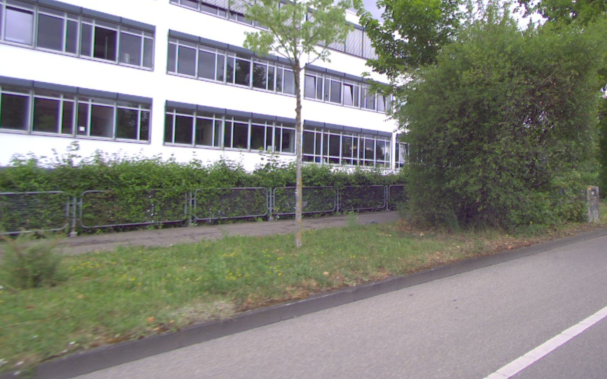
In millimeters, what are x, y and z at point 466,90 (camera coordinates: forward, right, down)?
(7938, 3096, -1801)

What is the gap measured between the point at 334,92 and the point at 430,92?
96.0ft

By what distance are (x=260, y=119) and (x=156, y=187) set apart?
17984 millimetres

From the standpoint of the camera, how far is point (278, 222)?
11.5 m

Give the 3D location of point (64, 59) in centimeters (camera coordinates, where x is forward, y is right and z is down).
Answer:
(2077, -1099, -580)

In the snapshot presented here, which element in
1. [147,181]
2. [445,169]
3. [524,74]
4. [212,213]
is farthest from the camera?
[212,213]

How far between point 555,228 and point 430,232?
115 inches

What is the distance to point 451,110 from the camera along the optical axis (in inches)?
326

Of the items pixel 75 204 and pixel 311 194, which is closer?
pixel 75 204

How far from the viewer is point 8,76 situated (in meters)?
19.6

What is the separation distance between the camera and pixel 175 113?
2381 centimetres

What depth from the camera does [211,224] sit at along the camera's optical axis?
1205cm

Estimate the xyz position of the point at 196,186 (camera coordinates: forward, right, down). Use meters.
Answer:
(11.41, -2.72, -0.07)

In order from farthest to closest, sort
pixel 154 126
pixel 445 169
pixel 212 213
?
pixel 154 126
pixel 212 213
pixel 445 169

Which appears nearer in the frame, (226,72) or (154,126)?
(154,126)

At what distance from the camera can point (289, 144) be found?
29436mm

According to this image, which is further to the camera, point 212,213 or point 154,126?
point 154,126

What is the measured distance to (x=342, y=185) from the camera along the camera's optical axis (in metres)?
14.4

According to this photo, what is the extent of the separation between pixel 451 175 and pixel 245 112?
1821 centimetres

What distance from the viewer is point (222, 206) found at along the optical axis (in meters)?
11.9

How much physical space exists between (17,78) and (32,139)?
2.57 m

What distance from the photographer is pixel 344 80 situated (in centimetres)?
3057

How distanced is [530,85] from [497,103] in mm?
742
